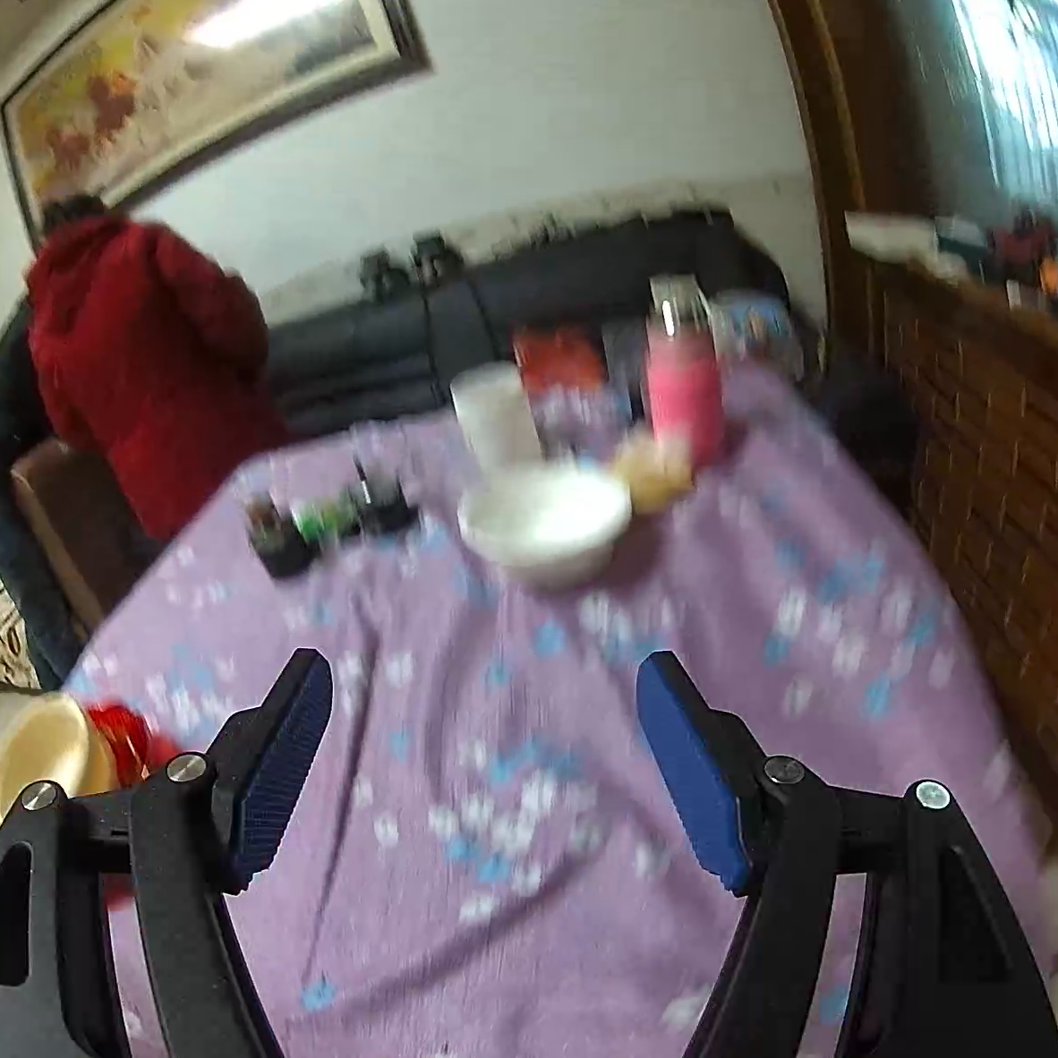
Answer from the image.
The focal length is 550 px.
**Question:** In a horizontally flipped copy of this photo, which side of the red coat would the pink bottle near (681,369) be on: right or left?
**Answer:** left

**Question:** Trimming the picture from its right side, which would disappear sooner: the red coat or the pink bottle near (681,369)?
**Answer:** the pink bottle

